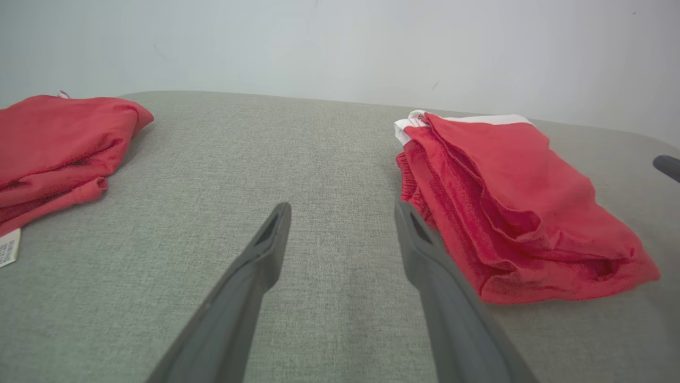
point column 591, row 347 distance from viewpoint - 15.3 centimeters
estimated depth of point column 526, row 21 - 50.4 centimeters
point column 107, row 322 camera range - 13.9 centimeters
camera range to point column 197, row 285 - 15.8 centimeters
